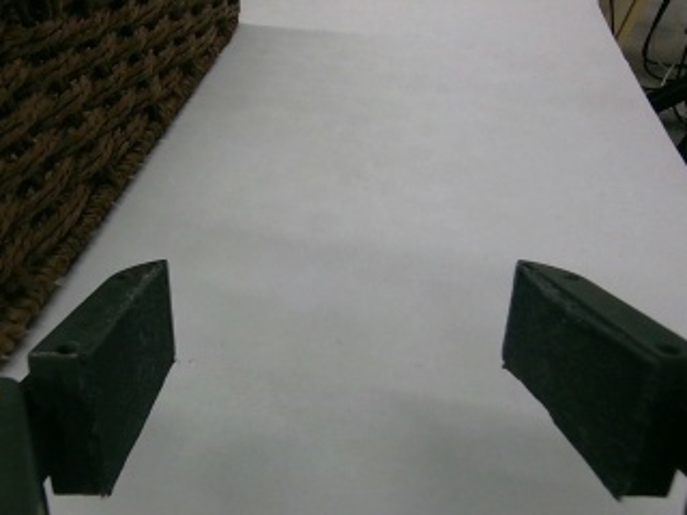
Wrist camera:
What is the true 3D distance from the spot at pixel (645,492) to the spot at pixel (155,380) (cm)? Number only. 8.0
What's the camera's distance to the spot at pixel (385,74) (cm)? Number only. 24.9
the depth at the spot at pixel (155,380) (cm)? Number only. 8.4
Which is nearer to the camera, would you say: the spot at pixel (600,174) or the spot at pixel (537,335)? spot at pixel (537,335)
is the spot at pixel (645,492) nearer to camera compared to the spot at pixel (198,134)
Reply YES or NO. YES
